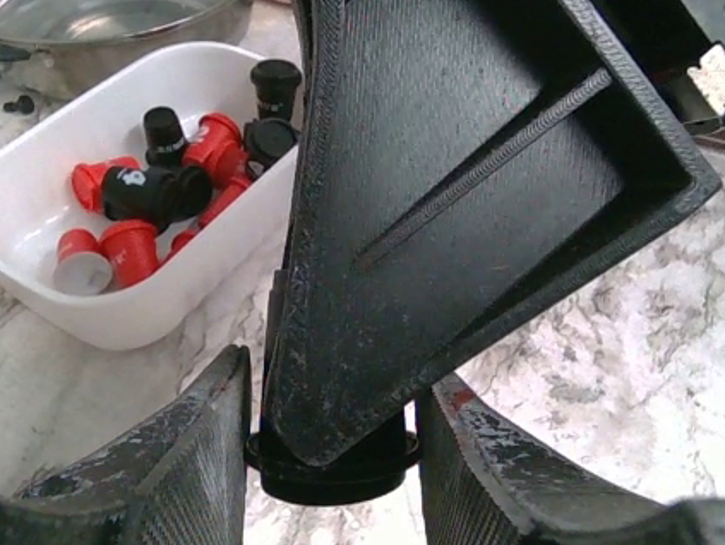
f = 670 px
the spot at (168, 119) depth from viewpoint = 480 mm.
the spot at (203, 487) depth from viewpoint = 84 mm.
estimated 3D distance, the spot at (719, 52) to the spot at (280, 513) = 297 mm.
